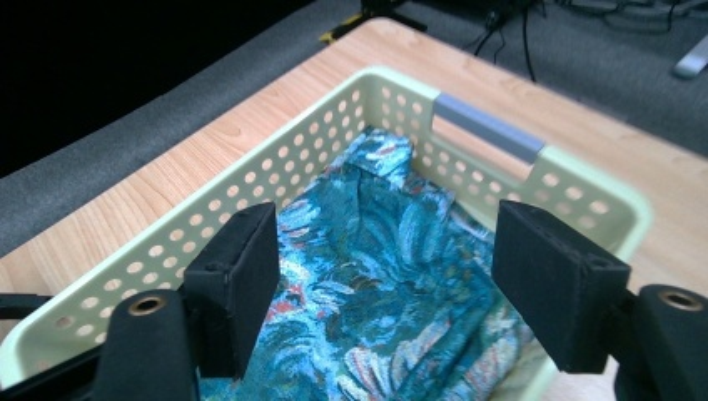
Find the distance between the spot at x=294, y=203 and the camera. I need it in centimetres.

Approximately 28.1 cm.

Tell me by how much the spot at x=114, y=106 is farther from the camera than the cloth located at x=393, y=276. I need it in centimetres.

Approximately 105.6 cm.

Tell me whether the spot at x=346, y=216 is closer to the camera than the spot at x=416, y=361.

No.

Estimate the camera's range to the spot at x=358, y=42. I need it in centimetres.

Approximately 44.3 cm.

